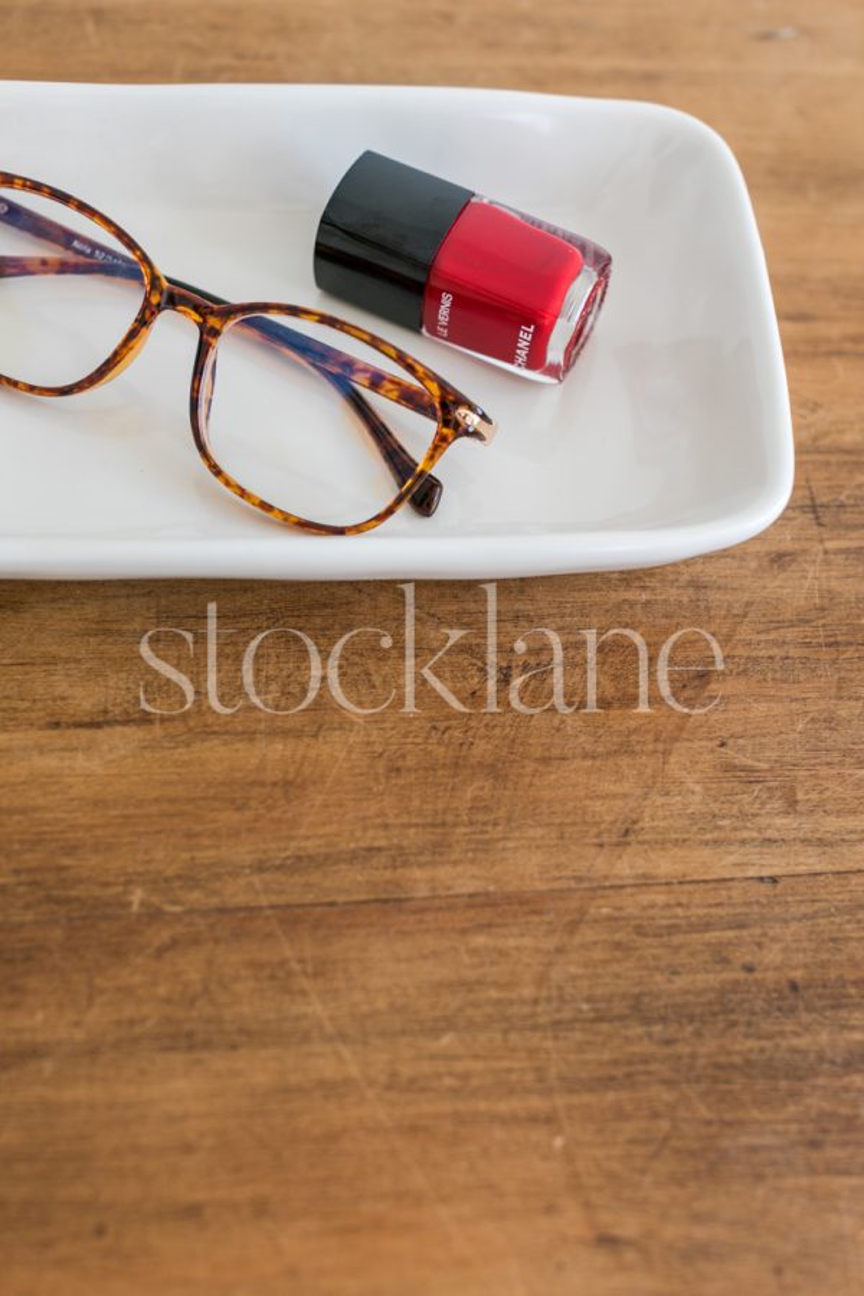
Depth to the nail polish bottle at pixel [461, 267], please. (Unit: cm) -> ~37.5cm.
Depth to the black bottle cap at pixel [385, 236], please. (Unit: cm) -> ~37.9cm.
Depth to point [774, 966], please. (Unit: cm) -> ~35.3cm.
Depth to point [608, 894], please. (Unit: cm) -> ~35.5cm.
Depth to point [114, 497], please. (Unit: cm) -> ~37.0cm.
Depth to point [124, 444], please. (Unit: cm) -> ~37.8cm.
